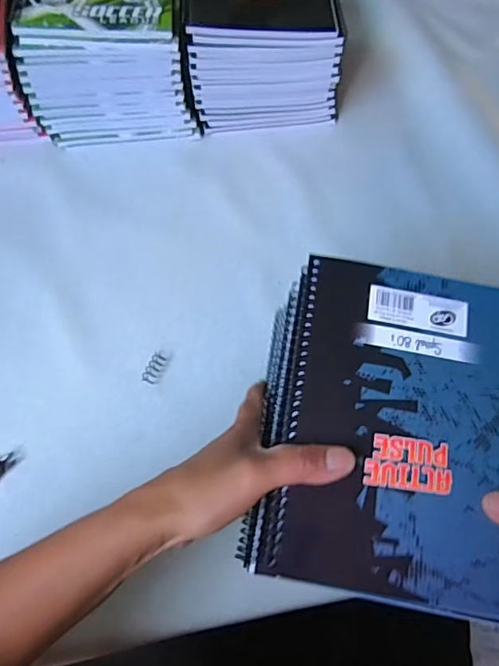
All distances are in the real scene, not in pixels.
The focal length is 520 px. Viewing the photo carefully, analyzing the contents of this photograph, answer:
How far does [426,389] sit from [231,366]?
194 millimetres

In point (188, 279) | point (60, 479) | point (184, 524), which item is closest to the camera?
point (184, 524)

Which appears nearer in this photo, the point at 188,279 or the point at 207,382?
the point at 207,382

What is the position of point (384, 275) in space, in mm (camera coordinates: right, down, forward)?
(88, -37, 339)

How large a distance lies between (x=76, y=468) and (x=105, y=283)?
0.589ft

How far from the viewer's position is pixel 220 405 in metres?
0.444

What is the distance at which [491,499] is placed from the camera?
28.9 cm

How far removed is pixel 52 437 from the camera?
420mm

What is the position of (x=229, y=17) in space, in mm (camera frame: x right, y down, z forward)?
(-20, -308, 518)

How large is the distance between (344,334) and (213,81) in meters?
0.356

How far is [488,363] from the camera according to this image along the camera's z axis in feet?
1.057

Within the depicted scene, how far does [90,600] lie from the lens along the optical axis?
0.279 m

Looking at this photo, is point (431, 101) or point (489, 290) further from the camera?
point (431, 101)

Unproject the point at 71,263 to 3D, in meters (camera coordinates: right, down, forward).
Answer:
(-0.174, -0.067, 0.503)

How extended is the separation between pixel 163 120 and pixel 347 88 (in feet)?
0.766

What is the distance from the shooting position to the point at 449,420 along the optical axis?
1.011 ft

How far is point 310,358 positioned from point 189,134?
37.4 cm

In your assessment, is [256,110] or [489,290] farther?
[256,110]

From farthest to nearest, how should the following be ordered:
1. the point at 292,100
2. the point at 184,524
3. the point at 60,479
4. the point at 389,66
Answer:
1. the point at 389,66
2. the point at 292,100
3. the point at 60,479
4. the point at 184,524

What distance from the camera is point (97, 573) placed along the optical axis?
0.906 ft

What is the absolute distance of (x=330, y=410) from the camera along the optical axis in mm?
307

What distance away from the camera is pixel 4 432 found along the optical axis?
41.9 centimetres

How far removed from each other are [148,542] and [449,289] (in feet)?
0.798
